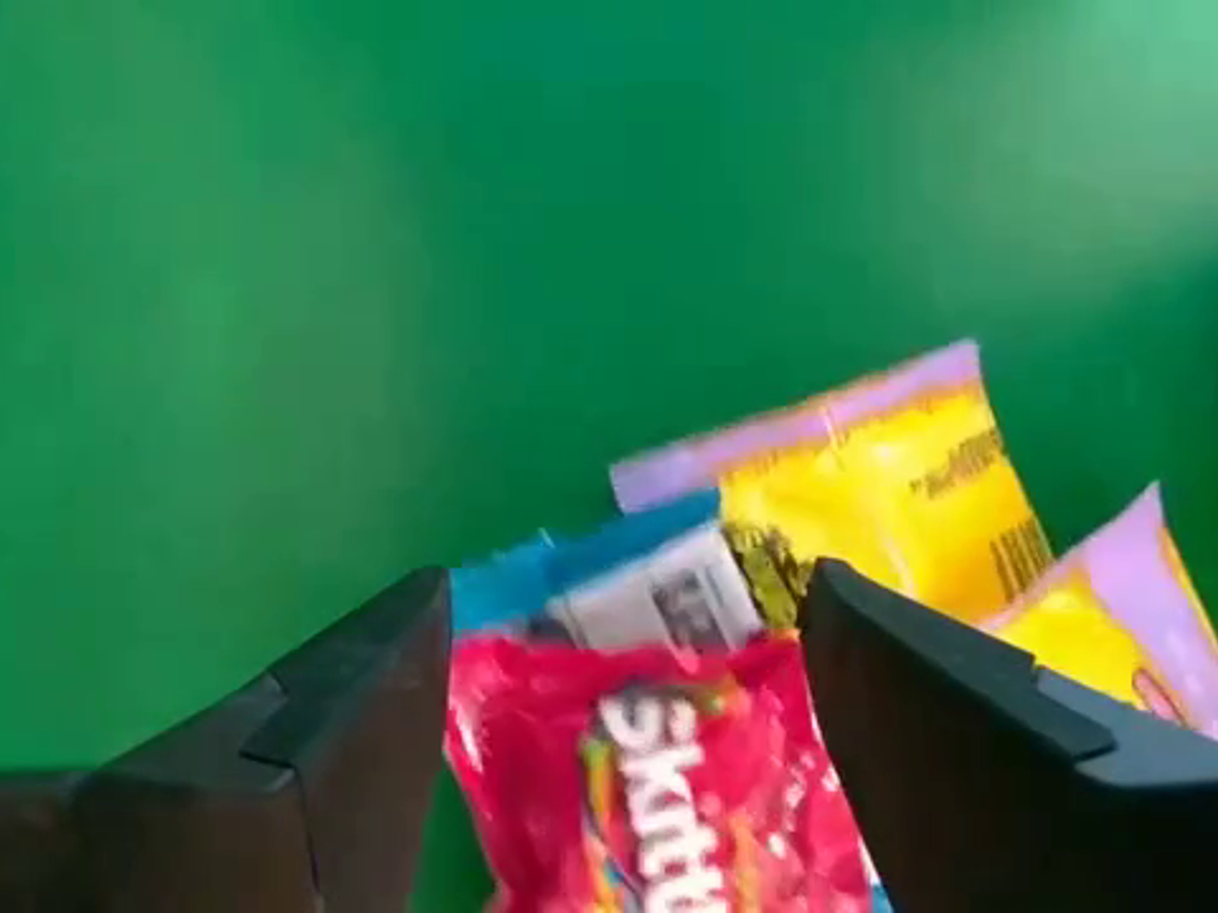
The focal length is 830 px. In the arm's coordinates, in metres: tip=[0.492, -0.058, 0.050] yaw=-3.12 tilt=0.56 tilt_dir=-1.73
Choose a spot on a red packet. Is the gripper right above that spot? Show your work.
Red packet: pixel (650, 759)
Where the gripper would land: (593, 603)
Error right in the picture ~ 0.007 m
Error up in the picture ~ -0.025 m
Picture right, in the arm's axes = (cos(yaw), sin(yaw)) = (cos(-3.12), sin(-3.12)) = (-1.000, -0.022)
Picture up, in the arm's axes = (-sin(yaw), cos(yaw)) = (0.022, -1.000)
Move = error right * picture right + error up * picture up = 0.007 * (-1.000, -0.022) + (-0.025) * (0.022, -1.000) = (-0.008, 0.025) m
Target = tip + move = (0.492, -0.058) + (-0.008, 0.025) = (0.484, -0.033) m
Length of the move = sqrt((-0.008)**2 + 0.025**2) = 0.026 m
Lined up (within 0.02 m)? 0.026 >= 0.02, so no
